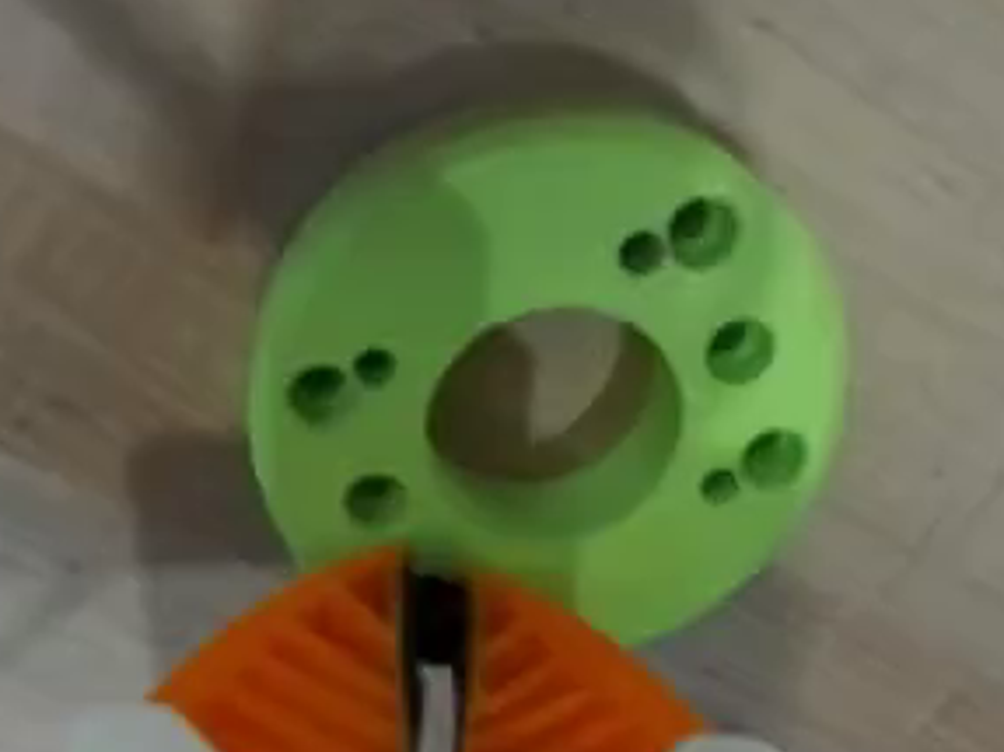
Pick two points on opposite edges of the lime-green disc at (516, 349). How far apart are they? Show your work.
True size: about 8.6 cm
Edge pixels: (269, 290), (837, 426)
Size in the image = sqrt((837 - 269)^2 + (426 - 290)^2) = 584 px
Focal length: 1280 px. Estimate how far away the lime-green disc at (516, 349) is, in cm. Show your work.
Depth = focal length * true size / size in the image = 1280 * 8.6 / 584 = 18.8 cm
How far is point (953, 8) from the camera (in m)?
0.183
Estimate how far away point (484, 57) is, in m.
0.180
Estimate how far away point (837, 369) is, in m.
0.188
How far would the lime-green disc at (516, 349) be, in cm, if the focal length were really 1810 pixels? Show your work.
Depth = focal length * true size / size in the image = 1810 * 8.6 / 584 = 26.7 cm
